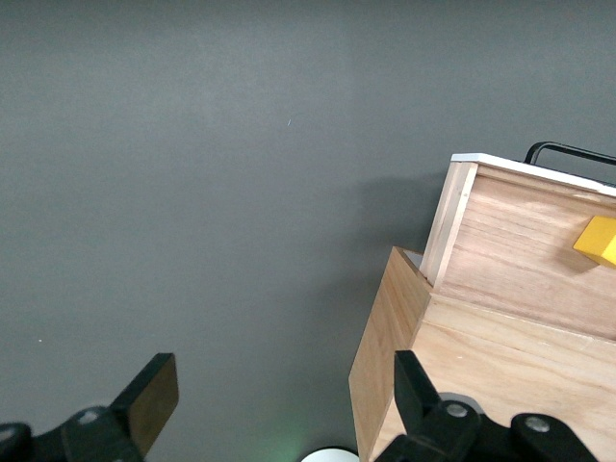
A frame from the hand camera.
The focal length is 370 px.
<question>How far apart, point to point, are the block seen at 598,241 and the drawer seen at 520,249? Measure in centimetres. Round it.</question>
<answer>8 cm</answer>
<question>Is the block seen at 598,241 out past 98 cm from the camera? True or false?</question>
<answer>false</answer>
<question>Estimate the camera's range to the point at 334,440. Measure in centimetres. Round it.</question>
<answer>70 cm</answer>
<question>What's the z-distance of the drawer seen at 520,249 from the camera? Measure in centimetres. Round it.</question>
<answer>48 cm</answer>
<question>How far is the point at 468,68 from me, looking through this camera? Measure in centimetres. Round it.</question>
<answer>54 cm</answer>
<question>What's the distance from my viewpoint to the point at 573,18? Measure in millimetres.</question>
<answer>523 mm</answer>
